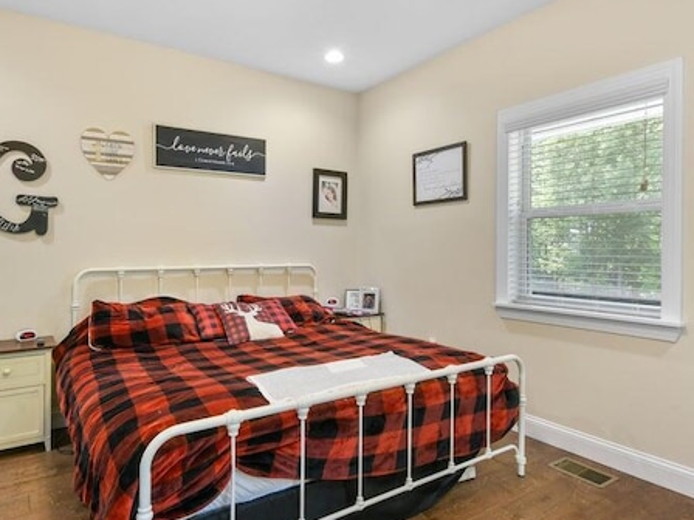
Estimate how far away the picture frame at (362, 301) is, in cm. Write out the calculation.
Endpoints: (344, 301), (380, 301)
True span ~ 31.5 cm
Span in the image = 380 - 344 = 36 px
Focal length ~ 500 px
Distance from the camera = focal length * true span / span in the image = 500 * 31.5 / 36 = 437.5 cm
